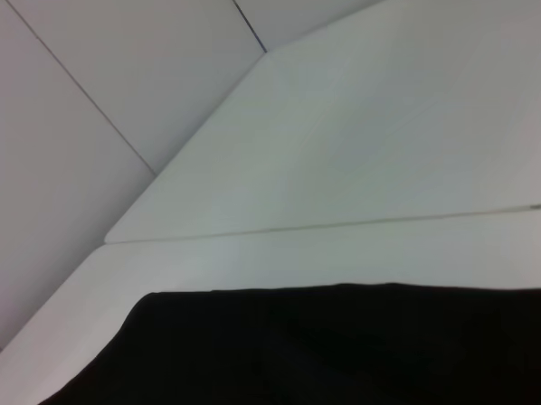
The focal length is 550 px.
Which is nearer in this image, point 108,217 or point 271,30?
point 108,217

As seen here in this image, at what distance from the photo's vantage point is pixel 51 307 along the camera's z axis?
822 millimetres

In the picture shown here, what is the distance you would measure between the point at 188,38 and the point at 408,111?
61.6 cm

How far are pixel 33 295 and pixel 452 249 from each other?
0.73 m

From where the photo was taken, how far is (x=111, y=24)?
100.4cm

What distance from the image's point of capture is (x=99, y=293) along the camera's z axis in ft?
2.48

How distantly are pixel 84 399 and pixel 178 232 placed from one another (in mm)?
263

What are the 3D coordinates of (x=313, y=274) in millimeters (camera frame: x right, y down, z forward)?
(40, 66, 505)

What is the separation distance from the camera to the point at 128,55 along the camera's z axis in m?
1.03

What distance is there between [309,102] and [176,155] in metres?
0.32

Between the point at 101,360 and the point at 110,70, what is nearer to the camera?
the point at 101,360

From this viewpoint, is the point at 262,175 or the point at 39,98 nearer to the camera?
the point at 262,175

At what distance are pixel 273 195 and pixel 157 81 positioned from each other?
0.51 m

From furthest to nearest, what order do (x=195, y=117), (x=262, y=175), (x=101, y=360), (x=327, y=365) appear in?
(x=195, y=117) → (x=262, y=175) → (x=101, y=360) → (x=327, y=365)

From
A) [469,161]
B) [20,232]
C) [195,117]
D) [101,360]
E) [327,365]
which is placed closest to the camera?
[327,365]

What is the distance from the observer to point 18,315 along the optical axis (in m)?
0.90

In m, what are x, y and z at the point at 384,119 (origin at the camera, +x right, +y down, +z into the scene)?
(0.138, -0.100, 0.661)

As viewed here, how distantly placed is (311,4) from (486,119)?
2.078ft

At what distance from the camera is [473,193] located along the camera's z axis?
0.46 m

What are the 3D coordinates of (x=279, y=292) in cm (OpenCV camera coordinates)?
(0.9, 8.4, 51.2)

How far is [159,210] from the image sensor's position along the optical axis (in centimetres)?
87.3

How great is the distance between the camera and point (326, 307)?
0.46m

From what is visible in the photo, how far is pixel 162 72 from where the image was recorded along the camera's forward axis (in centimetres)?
107.7
